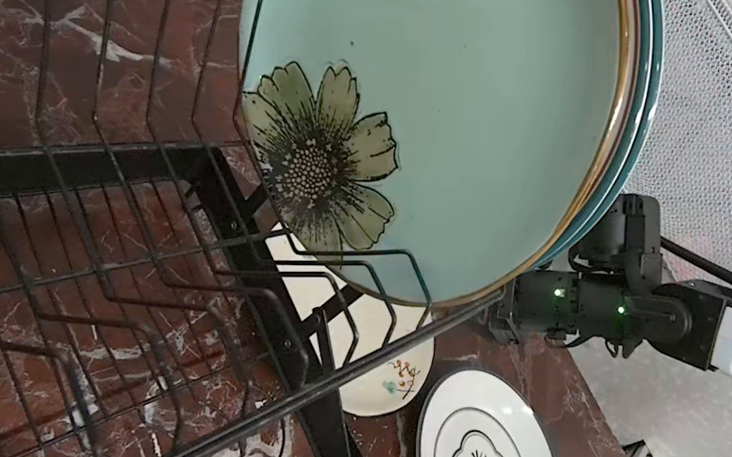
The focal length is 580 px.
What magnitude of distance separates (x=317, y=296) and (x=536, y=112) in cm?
35.9

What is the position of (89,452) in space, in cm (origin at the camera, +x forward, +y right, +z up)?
(38.6, -16.4, -12.9)

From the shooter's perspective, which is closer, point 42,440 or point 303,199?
point 303,199

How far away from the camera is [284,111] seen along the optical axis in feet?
1.005

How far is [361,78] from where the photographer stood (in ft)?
0.908

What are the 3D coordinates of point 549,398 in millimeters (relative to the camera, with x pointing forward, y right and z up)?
(692, 231, -200)

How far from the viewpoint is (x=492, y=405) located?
0.608 meters

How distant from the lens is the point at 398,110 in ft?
0.874

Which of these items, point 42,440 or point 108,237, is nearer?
point 42,440

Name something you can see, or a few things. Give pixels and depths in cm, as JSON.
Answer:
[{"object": "pale teal plate", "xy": [441, 27], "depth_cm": 24.5}]

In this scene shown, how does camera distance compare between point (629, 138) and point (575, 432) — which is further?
point (575, 432)

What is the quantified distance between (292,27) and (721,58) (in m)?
0.552

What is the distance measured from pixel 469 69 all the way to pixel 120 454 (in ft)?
1.058

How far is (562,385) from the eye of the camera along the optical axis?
2.375ft

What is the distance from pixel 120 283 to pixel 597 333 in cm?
38.9

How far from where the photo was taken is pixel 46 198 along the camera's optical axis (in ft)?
1.485

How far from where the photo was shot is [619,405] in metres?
0.790

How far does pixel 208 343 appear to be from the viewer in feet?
1.547
